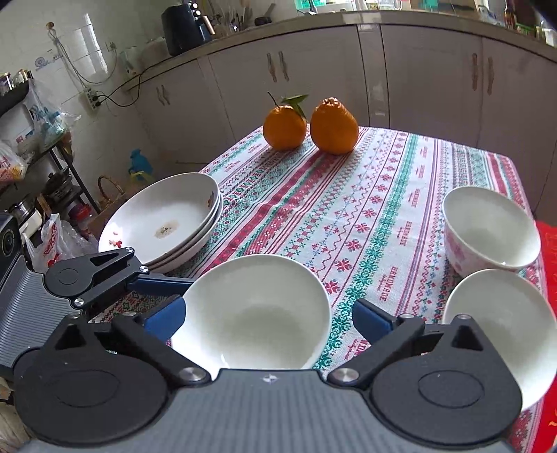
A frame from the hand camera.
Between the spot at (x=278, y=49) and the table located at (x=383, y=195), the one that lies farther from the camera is the spot at (x=278, y=49).
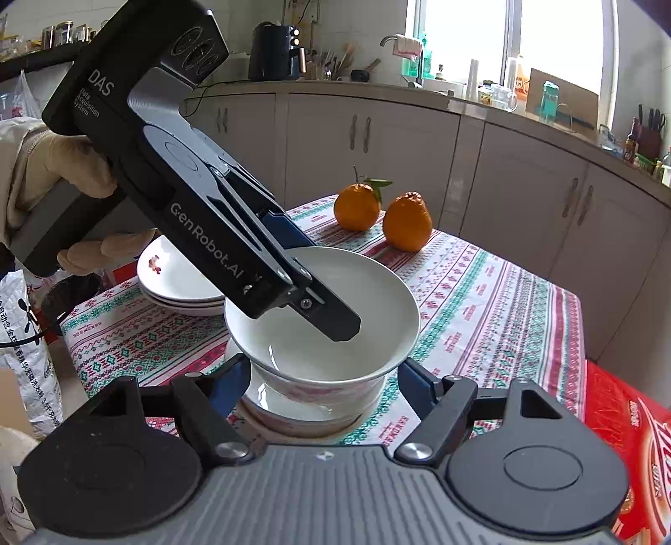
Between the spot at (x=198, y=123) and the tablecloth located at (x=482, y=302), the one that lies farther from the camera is the spot at (x=198, y=123).
